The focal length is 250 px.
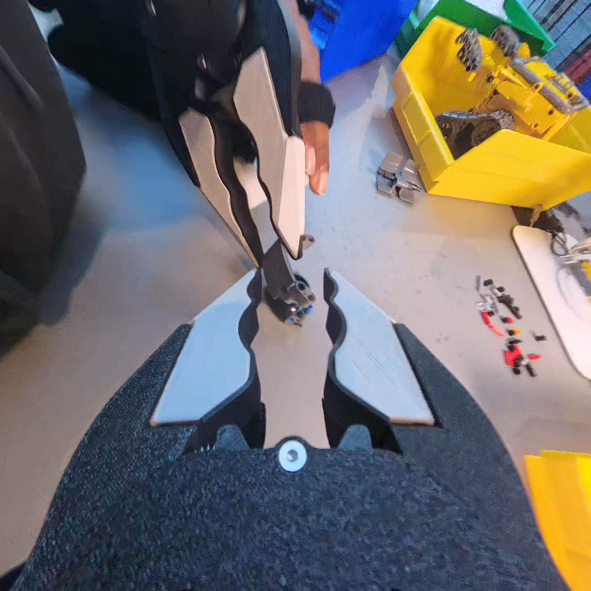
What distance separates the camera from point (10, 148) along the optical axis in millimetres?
118

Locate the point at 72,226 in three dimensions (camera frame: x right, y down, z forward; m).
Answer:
(-0.171, -0.053, 0.191)

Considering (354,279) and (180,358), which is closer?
(180,358)

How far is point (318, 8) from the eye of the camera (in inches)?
17.84

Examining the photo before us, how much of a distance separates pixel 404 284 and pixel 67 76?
401mm

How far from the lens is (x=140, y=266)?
7.67 inches

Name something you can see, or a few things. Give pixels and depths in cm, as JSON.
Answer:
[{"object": "yellow bin", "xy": [486, 166], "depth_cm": 30.2}, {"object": "grey table", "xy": [383, 256], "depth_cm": 27.8}]

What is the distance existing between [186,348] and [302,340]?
0.453 ft

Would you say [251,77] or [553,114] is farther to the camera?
[553,114]

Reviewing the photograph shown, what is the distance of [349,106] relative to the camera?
0.37m

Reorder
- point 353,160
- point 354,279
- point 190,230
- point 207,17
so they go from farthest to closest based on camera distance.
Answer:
point 353,160
point 354,279
point 190,230
point 207,17

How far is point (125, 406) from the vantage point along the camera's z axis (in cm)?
6.5

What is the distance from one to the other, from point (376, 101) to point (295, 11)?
12.58 inches

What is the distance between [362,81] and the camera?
0.41 metres

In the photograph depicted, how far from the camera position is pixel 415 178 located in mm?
335

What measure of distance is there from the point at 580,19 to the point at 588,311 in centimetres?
551.3

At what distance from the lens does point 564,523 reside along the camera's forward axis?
186 mm

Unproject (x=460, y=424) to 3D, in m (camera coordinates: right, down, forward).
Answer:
(0.041, 0.032, 0.061)
